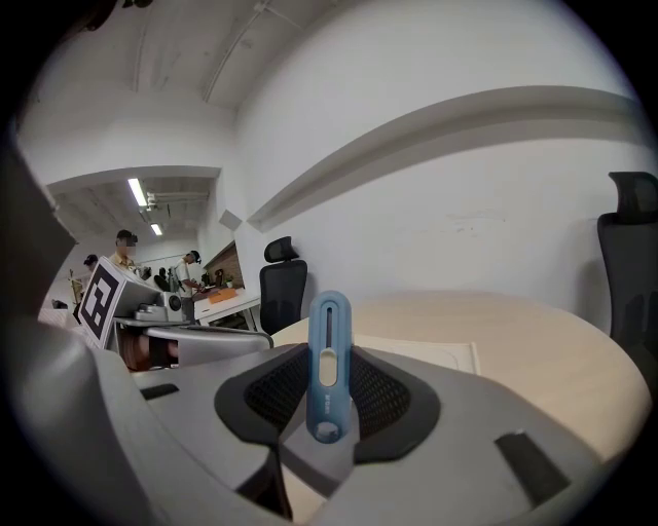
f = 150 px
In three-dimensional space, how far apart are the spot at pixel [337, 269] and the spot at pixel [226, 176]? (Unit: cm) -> 143.1cm.
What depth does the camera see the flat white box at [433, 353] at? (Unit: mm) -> 208mm.
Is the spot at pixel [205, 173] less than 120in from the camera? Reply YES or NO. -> YES.
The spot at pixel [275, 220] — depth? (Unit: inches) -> 51.7in.
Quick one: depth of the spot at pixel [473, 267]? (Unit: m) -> 0.510m.
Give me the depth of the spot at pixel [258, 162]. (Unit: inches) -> 42.6in.
